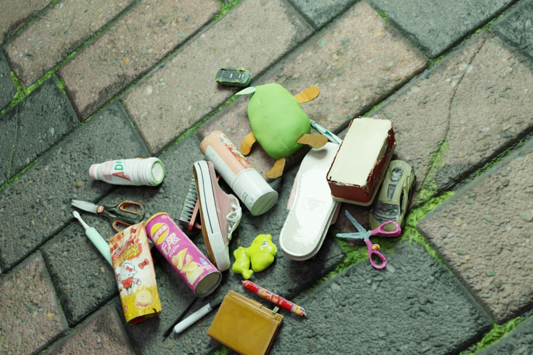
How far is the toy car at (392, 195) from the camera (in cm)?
104.5
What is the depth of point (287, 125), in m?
1.129
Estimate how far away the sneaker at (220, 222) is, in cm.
114.0
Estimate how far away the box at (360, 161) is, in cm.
103.4
